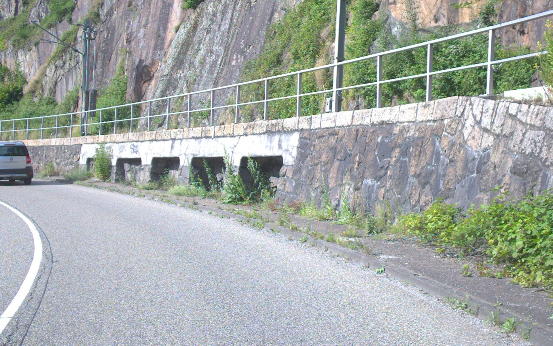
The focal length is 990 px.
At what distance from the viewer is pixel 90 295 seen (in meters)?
10.9

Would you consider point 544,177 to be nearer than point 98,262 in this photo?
Yes

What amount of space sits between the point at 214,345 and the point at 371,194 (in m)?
10.3

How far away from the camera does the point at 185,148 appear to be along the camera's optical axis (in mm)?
30219

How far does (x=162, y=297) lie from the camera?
1072 cm

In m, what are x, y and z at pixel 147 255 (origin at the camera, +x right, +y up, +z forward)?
(-1.92, -1.28, 14.88)

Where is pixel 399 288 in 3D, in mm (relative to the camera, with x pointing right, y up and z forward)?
(1408, -1334, 11171)

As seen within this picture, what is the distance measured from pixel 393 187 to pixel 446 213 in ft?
11.1

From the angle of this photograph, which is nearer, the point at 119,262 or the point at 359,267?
the point at 359,267

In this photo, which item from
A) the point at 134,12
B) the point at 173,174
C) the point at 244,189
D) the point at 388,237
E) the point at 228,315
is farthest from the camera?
the point at 134,12

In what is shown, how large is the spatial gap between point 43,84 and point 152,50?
61.5 feet

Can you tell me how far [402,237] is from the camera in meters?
16.0

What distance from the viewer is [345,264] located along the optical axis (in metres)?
13.6

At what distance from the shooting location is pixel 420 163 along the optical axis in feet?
54.4

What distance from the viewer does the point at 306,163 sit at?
21.7 m

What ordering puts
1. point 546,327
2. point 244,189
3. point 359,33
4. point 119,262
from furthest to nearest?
point 359,33 → point 244,189 → point 119,262 → point 546,327

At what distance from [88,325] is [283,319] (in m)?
1.80

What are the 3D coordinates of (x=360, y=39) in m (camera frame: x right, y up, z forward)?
(3.10, 4.67, 35.72)

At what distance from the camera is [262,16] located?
4744cm

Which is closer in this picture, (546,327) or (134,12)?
(546,327)

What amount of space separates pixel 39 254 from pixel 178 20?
44.4 m

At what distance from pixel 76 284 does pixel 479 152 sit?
615cm

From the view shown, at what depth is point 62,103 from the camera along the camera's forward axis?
72.6 meters
